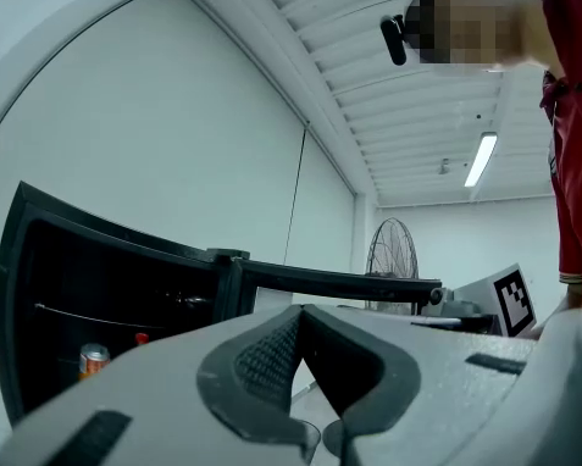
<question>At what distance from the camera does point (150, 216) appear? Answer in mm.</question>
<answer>Approximately 731mm.</answer>
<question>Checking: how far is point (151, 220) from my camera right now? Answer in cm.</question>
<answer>Approximately 73.7cm.</answer>
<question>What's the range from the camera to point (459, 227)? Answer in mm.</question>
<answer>Approximately 2780mm.</answer>
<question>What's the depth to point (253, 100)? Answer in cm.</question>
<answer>Approximately 121.1cm.</answer>
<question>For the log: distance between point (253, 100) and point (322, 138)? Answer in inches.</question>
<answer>Approximately 43.3in.</answer>
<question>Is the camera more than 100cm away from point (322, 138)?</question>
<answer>Yep.</answer>
